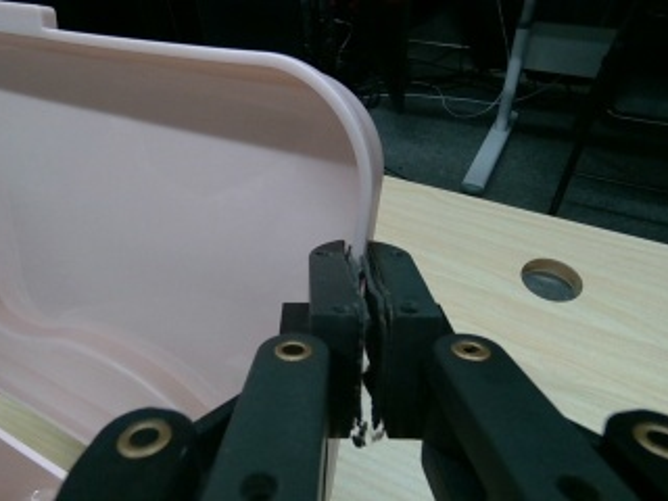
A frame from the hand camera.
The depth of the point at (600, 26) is 1.419 m.
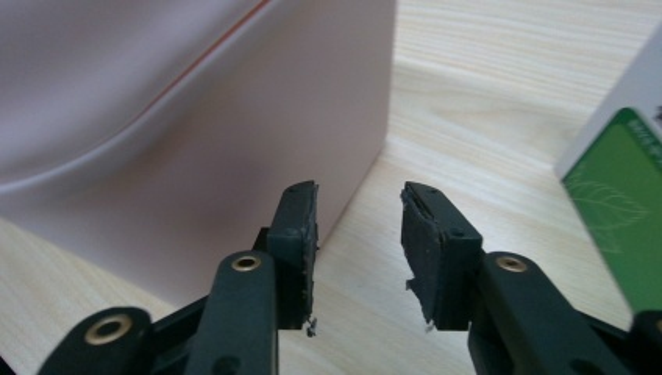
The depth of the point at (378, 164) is 0.204 m.
